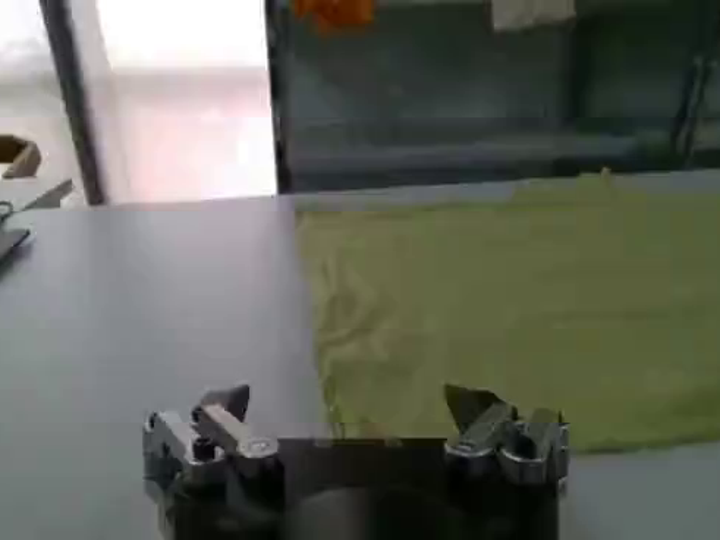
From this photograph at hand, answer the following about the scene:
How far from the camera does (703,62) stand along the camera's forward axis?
113.9 cm

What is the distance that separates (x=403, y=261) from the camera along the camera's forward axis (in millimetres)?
451

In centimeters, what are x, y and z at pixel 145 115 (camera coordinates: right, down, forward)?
(-74.0, -53.4, 161.5)

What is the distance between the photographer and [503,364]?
0.31 m

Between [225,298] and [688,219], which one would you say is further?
[688,219]

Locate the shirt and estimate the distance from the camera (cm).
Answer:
(553, 310), 36.7 cm

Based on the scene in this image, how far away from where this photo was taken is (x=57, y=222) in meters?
0.57

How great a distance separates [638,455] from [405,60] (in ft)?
4.63

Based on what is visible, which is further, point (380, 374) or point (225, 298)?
point (225, 298)

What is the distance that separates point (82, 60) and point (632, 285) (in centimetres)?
174.7

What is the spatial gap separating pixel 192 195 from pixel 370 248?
142.6 cm

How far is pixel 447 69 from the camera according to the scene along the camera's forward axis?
1.50 metres

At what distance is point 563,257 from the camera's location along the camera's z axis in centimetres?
45.9

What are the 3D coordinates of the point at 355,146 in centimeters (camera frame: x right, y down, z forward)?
(-1.4, -32.2, 126.9)

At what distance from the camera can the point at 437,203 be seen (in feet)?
2.01

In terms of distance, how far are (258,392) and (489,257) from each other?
0.875 ft

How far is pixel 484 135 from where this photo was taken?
1352 millimetres

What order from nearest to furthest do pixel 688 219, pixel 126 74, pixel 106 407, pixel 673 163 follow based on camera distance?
pixel 106 407 → pixel 688 219 → pixel 673 163 → pixel 126 74
